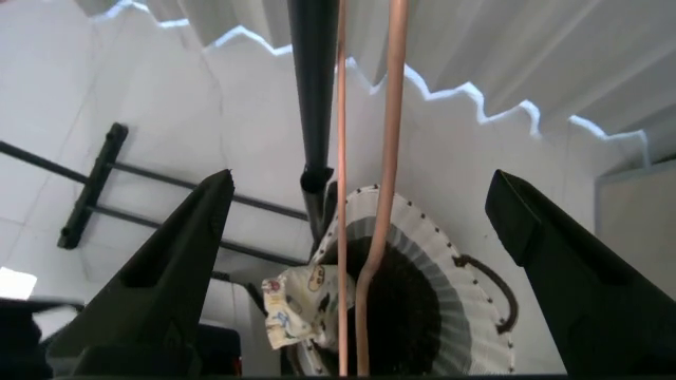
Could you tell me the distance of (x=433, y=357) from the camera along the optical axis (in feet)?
2.664

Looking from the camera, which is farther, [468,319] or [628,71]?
[628,71]

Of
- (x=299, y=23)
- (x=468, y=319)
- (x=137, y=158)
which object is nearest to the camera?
(x=299, y=23)

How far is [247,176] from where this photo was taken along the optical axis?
1070 millimetres

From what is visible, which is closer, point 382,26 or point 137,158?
point 382,26

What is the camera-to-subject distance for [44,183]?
1030 millimetres

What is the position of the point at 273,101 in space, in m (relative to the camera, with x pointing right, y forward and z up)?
(-0.205, 1.131, 0.293)

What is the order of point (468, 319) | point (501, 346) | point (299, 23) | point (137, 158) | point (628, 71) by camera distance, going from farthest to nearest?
point (137, 158) → point (628, 71) → point (468, 319) → point (501, 346) → point (299, 23)

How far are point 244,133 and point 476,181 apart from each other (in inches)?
30.22

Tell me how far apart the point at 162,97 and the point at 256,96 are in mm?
307

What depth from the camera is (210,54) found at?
45.50 inches

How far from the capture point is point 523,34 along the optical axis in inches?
32.35

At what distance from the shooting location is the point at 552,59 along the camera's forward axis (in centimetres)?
87.3

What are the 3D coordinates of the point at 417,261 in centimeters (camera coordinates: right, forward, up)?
(19.9, 82.0, -17.1)

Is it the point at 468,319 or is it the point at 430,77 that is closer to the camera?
the point at 468,319

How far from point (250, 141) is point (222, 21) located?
40.4 centimetres

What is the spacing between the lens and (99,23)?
1.161 m

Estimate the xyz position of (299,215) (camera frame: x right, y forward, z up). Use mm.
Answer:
(-107, 1037, -78)

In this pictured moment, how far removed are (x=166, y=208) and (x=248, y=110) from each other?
1.319 ft

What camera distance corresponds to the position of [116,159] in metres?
1.059

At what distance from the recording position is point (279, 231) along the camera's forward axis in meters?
1.032

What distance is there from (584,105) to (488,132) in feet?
0.892

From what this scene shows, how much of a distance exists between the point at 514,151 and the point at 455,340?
68.9 cm
